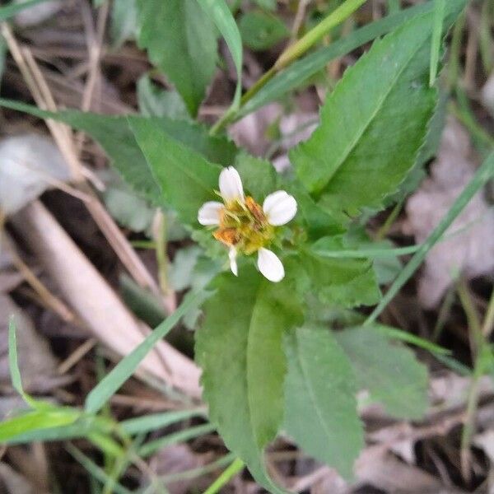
Operator: Please give distance of the green leaf located at x=247, y=361 from the grass blade located at x=134, y=359.
Robot: Roughly 20mm in a straight line.
Operator: which one closer to camera, the brown dried stick located at x=99, y=298 or the grass blade located at x=134, y=359?
Robot: That's the grass blade.
Operator: How wide is the green leaf located at x=247, y=361 where the fingers would close on it?
Robot: Something like 15mm.
Operator: Do you know how wide the brown dried stick located at x=99, y=298 is?
Robot: Best guess: 9mm.
